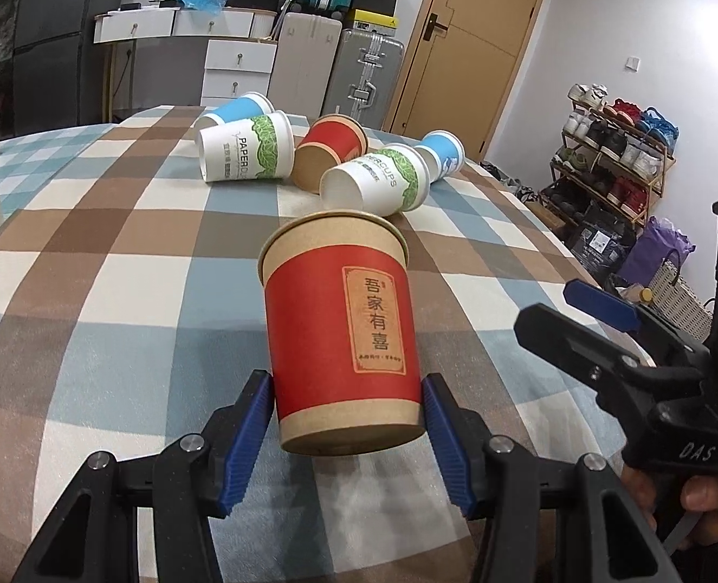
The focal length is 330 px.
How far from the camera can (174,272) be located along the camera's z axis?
0.218 metres

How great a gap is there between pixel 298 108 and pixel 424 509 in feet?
6.227

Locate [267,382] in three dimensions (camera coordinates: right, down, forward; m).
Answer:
(-0.033, 0.033, 0.114)

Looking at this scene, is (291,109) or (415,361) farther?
(291,109)

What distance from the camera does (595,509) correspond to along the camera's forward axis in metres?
0.049

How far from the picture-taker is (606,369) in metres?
0.112

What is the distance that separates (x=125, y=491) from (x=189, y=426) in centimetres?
8.7

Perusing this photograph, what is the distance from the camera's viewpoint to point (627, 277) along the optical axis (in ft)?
4.532

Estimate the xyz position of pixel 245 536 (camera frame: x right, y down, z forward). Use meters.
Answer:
(-0.048, 0.106, 0.109)

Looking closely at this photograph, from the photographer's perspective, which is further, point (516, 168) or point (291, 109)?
point (516, 168)

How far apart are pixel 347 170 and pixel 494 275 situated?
0.184m

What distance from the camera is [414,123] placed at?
2.472 meters

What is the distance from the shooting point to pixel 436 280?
29.1 cm

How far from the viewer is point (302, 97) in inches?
62.58

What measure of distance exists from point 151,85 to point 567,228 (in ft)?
9.551

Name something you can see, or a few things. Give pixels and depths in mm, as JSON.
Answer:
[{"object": "checked tablecloth", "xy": [100, 299], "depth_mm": 179}, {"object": "red paper cup", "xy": [341, 337], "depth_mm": 112}]

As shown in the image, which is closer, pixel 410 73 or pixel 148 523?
pixel 148 523

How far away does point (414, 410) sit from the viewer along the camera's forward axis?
10.9 cm
